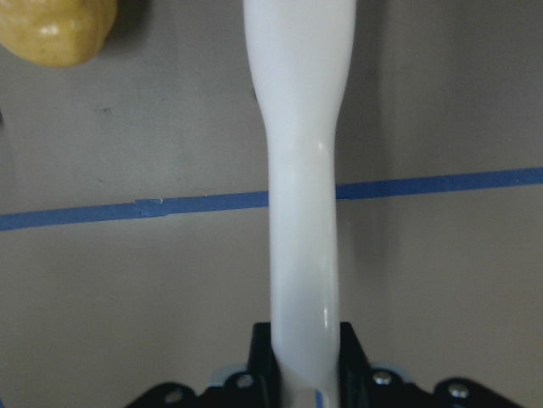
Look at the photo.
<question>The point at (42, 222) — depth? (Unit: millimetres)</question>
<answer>238 mm.</answer>
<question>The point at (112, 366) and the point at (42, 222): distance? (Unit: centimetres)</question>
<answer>11.4 cm.</answer>
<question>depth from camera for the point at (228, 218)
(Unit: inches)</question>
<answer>9.3 in.</answer>
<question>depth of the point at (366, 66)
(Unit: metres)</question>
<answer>0.205 m.</answer>
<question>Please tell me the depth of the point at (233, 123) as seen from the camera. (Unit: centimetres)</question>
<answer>21.6 cm.</answer>
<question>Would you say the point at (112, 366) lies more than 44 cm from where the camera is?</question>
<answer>No.</answer>
